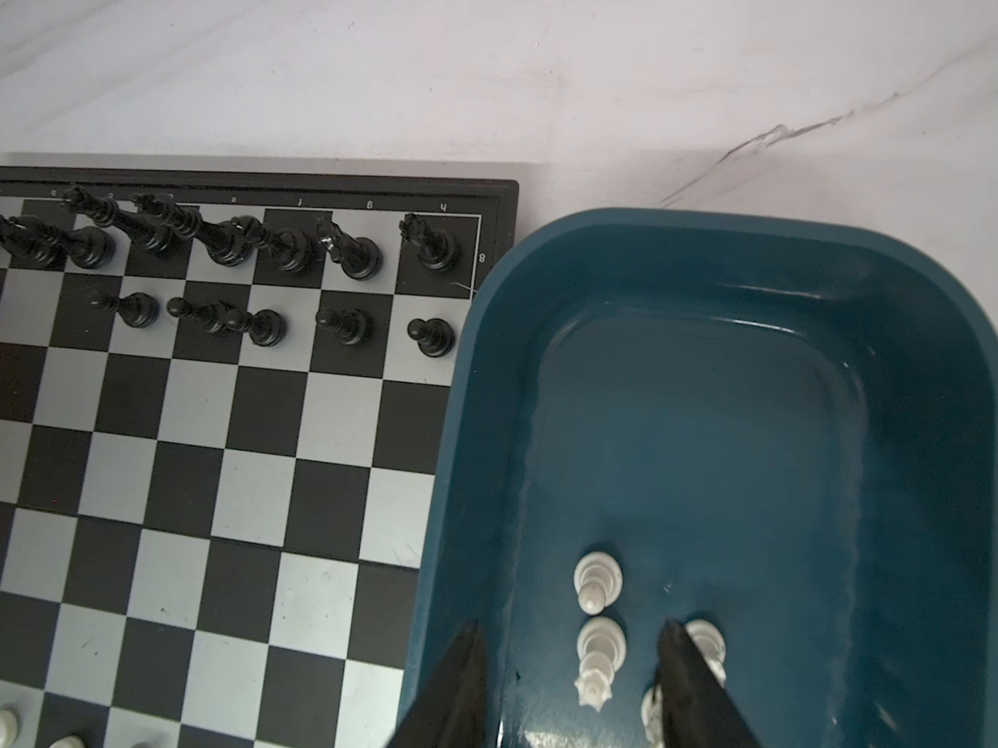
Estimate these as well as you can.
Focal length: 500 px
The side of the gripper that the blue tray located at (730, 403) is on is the right.
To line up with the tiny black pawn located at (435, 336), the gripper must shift left.
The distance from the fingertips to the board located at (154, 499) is 22.7 centimetres.
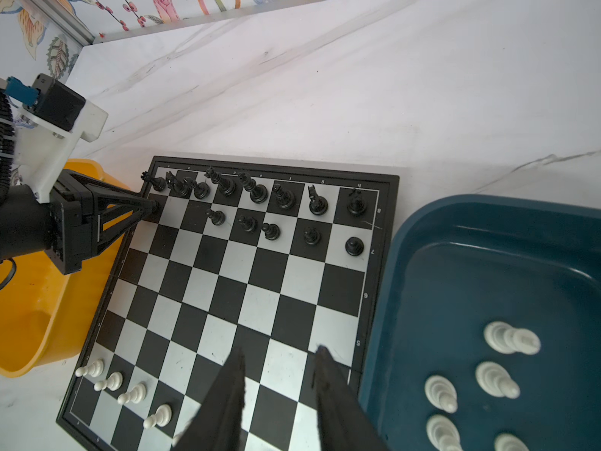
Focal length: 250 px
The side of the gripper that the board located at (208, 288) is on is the left.
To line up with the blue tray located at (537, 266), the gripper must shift right.
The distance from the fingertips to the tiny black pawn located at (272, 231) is 15.6 centimetres.
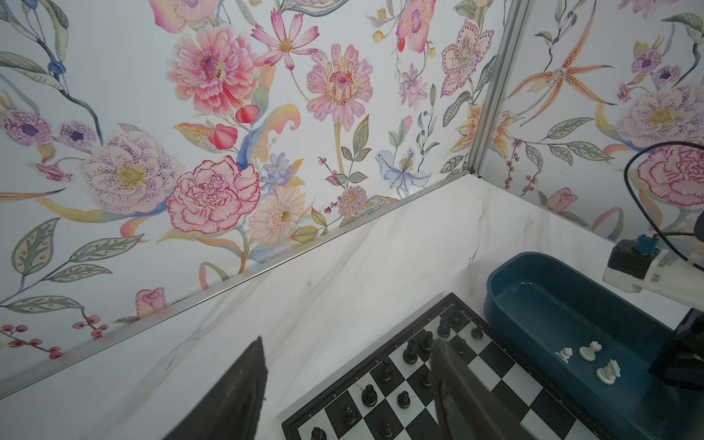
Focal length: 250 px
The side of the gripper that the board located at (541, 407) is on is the right.
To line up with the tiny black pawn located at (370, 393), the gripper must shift right.
